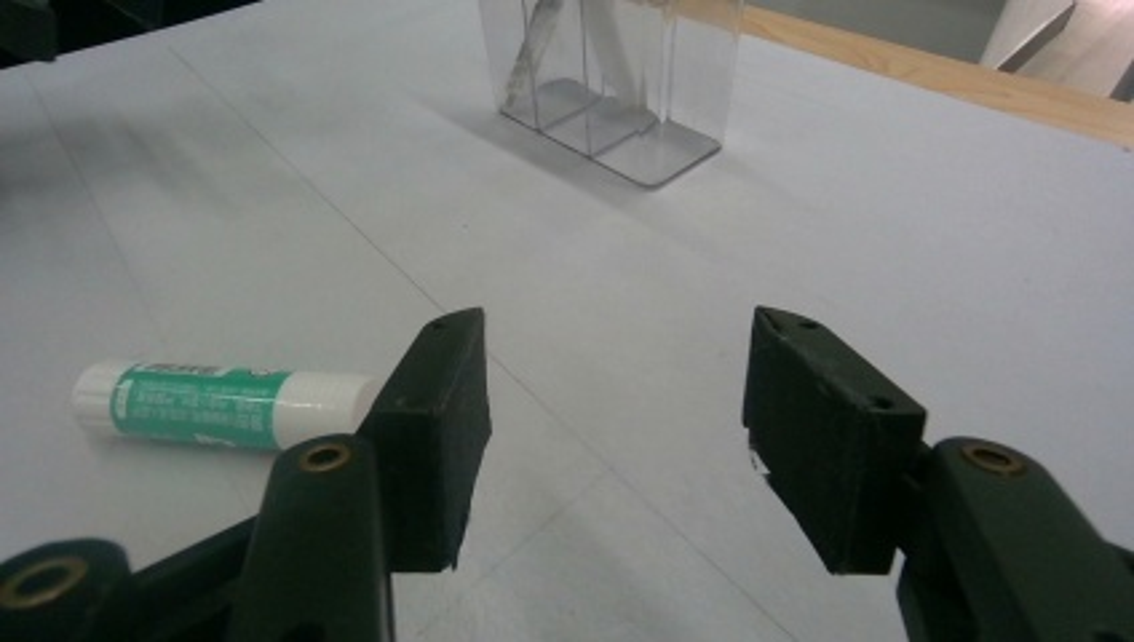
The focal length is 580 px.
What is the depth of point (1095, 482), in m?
0.166
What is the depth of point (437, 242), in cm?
26.1
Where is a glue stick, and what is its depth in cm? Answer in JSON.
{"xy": [201, 405], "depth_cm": 17.5}
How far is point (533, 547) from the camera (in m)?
0.162
